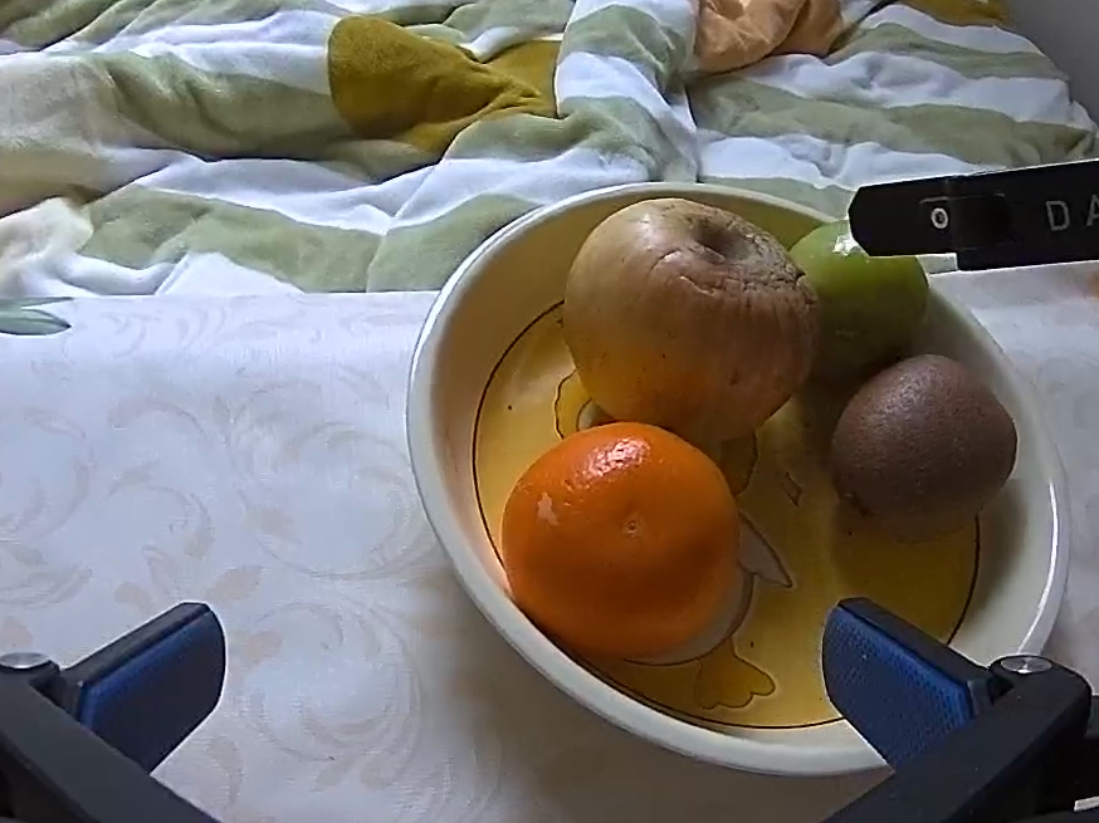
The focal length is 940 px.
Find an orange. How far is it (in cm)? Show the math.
Position in the image: (623, 538)
Edge pixels: (500, 555), (741, 536)
Size in the image = sqrt((741 - 500)^2 + (555 - 536)^2) = 242 px
Physical size ≈ 5.7 cm
Depth = focal length * physical size / size in the image = 940 * 5.7 / 242 = 22.1 cm
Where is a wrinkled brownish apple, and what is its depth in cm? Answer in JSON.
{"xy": [687, 318], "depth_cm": 23.1}
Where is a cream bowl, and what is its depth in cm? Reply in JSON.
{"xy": [448, 475], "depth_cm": 22.9}
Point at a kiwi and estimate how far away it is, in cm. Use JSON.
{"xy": [924, 444], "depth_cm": 24.4}
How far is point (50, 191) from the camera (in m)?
0.560
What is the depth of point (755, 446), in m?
0.279
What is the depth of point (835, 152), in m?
0.730
